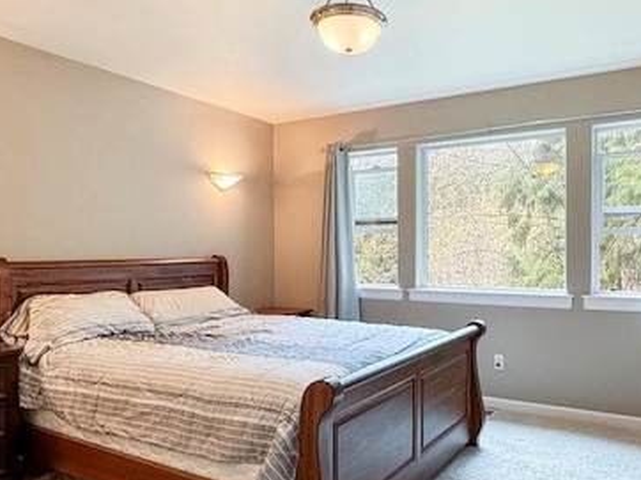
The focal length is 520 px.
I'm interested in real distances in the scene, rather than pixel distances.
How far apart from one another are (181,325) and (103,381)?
1046 millimetres

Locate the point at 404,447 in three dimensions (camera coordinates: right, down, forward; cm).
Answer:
(41, 98, 242)

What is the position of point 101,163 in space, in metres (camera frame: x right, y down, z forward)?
(-1.48, -0.53, 3.81)

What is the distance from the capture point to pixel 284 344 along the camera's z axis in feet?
9.44

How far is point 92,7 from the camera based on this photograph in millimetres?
2910

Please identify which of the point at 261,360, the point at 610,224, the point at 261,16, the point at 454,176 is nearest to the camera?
the point at 261,360

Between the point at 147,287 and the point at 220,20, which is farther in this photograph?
the point at 147,287

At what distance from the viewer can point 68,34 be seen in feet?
10.8

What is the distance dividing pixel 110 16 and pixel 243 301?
2643 mm

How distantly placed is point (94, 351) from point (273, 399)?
4.11 feet

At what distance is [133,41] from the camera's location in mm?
3348

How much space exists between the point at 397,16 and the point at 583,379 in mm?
2762

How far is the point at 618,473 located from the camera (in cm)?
269

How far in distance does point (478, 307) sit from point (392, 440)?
6.49 ft

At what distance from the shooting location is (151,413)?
2345mm

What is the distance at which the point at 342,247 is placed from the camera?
179 inches

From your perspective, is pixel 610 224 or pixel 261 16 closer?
pixel 261 16

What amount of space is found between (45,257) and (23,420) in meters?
1.00

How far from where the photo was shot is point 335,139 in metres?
4.79

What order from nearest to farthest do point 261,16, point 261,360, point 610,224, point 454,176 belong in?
point 261,360, point 261,16, point 610,224, point 454,176

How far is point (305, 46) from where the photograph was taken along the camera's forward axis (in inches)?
130

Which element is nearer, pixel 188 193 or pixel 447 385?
pixel 447 385

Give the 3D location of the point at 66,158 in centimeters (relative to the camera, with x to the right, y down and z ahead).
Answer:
(-162, -53, 362)
